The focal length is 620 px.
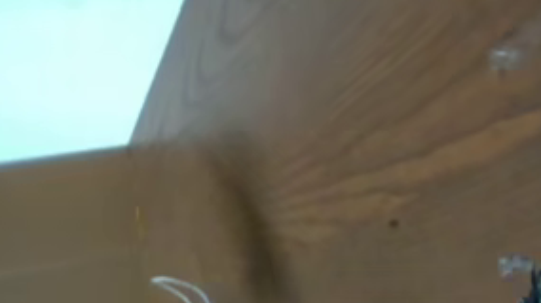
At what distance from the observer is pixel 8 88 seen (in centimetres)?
91.2

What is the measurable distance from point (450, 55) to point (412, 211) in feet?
0.35

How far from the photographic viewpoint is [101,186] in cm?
129.1

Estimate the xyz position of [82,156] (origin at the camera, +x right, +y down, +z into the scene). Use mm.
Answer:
(-405, 11, 1296)

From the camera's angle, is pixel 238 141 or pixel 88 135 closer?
pixel 238 141

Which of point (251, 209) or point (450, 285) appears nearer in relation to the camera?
point (450, 285)

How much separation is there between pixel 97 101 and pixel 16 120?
15.1 cm

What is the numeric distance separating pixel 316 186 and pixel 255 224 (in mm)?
164

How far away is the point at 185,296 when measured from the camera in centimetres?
101.9

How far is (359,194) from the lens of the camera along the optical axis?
0.46 m

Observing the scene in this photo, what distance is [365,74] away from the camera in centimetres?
42.4

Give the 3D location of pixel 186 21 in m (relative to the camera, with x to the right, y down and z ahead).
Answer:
(-0.109, -0.168, 0.781)

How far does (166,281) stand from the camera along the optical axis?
113.4 cm

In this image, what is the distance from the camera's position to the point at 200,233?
2.869 ft

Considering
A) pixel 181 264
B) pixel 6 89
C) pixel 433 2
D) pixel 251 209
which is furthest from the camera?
pixel 181 264

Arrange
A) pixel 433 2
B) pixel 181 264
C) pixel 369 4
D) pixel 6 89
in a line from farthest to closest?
pixel 181 264 > pixel 6 89 > pixel 369 4 > pixel 433 2

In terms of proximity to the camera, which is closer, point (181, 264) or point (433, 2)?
point (433, 2)

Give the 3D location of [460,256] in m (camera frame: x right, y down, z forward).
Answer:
(0.106, 0.059, 0.366)

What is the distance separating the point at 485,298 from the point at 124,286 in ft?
3.28

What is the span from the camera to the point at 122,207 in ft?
4.24

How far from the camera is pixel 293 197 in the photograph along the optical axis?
56.6 cm

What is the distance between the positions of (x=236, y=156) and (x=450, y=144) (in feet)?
1.16

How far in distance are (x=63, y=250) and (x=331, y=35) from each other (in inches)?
37.12
